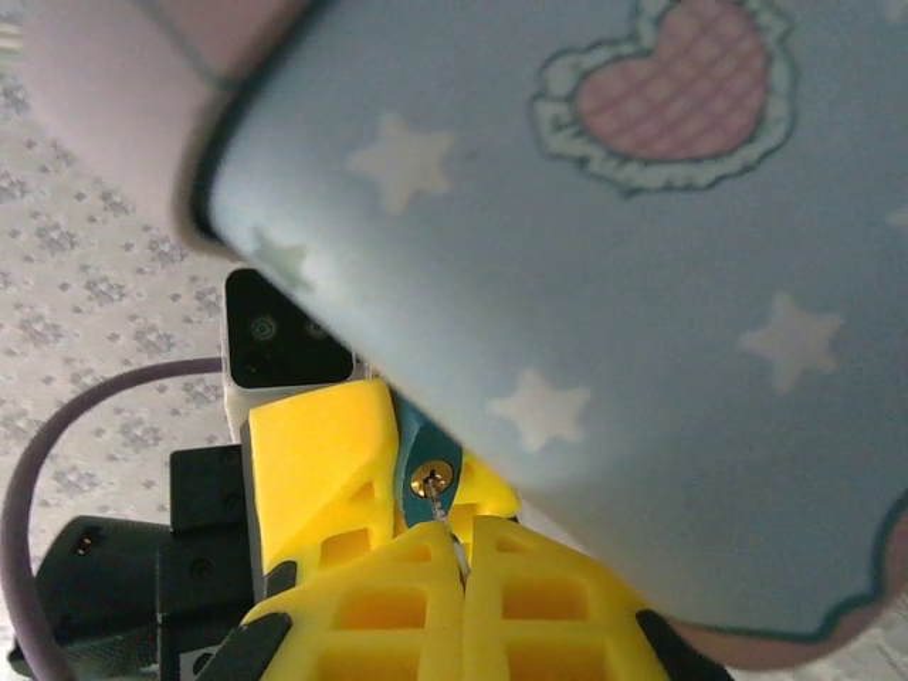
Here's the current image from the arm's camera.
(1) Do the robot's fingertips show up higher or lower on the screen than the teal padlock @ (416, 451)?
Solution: lower
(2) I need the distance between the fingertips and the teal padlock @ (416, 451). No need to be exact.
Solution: 2 cm
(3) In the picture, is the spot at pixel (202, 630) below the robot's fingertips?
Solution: yes
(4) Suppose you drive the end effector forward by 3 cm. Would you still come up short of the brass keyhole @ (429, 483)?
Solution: no
